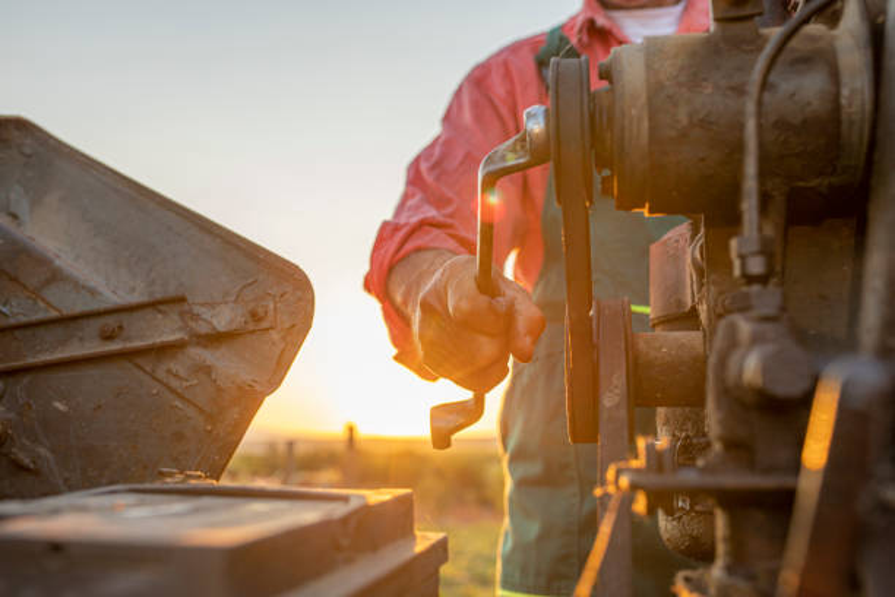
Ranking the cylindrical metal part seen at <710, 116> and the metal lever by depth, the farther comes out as the metal lever.
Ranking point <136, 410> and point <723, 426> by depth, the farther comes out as point <136, 410>.
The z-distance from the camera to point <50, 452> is 83.3 centimetres.
